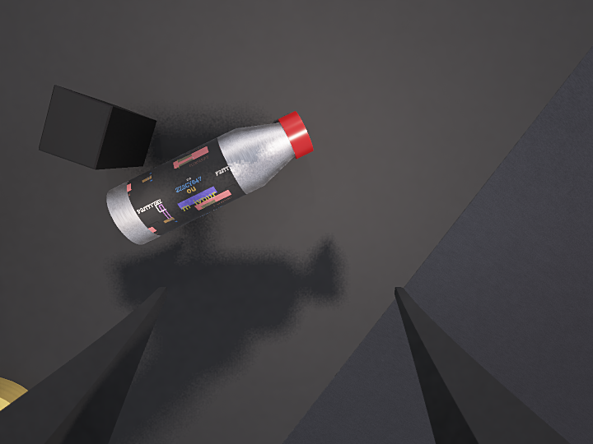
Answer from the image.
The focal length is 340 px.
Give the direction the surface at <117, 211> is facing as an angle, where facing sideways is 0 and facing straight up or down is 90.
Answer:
75°
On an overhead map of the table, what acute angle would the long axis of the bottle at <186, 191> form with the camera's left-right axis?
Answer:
25°
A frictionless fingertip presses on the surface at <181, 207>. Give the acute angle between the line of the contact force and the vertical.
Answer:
28°
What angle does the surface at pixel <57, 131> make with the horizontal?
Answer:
0°
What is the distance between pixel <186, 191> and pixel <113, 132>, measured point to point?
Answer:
0.052 m
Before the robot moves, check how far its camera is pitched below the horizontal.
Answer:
78°
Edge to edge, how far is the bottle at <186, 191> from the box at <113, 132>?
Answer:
0.007 m
